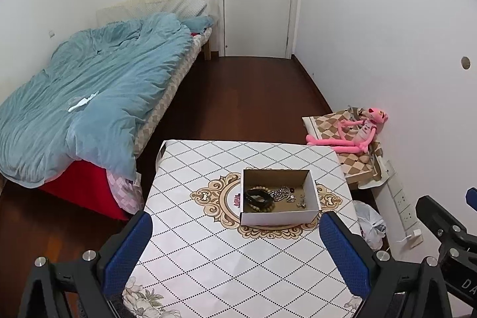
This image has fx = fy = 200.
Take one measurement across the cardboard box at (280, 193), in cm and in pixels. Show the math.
Real size ≈ 13.8 cm
Edge pixels: (280, 169), (280, 225)
Size in the image = 225 - 169 = 56 px
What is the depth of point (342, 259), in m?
0.079
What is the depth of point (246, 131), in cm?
139.2
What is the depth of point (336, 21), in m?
1.158
